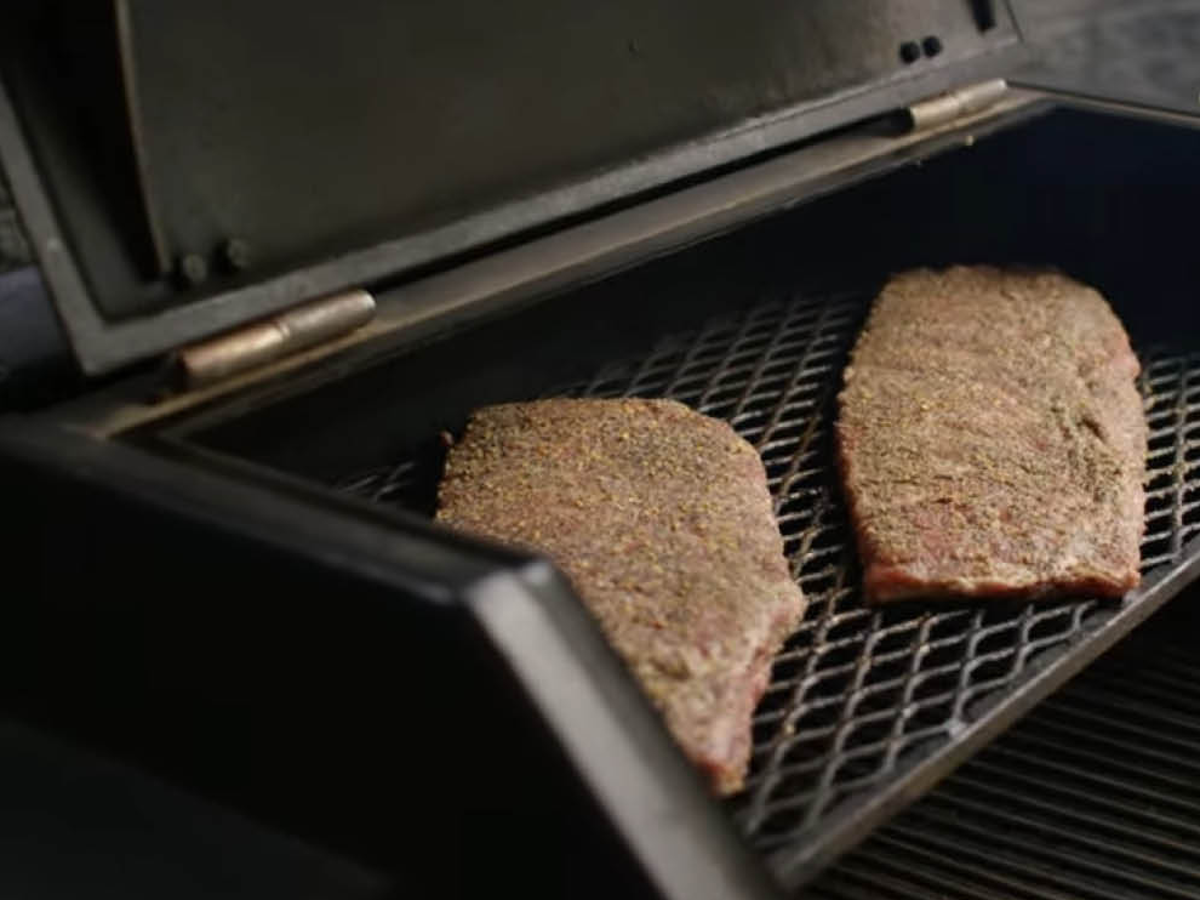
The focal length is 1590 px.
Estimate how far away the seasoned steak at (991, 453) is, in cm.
114.6
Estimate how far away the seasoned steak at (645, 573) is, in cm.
99.7
